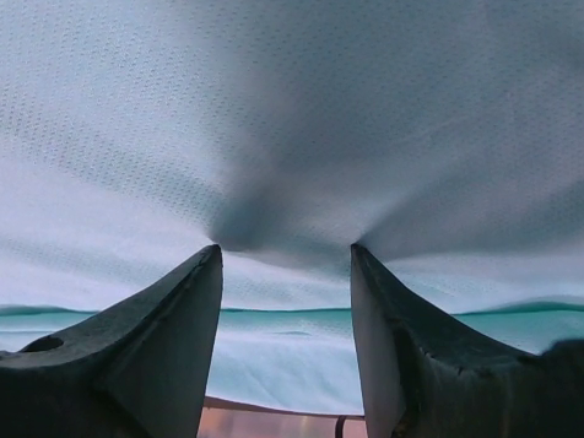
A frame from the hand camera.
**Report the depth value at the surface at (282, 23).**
82 millimeters.

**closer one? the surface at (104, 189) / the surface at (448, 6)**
The surface at (448, 6).

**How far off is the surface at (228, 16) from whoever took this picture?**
83 millimeters.

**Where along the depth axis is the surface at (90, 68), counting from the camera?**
97 millimeters.

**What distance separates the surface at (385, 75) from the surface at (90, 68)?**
59 millimeters.

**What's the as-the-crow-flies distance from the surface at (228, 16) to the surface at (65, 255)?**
135 millimeters.

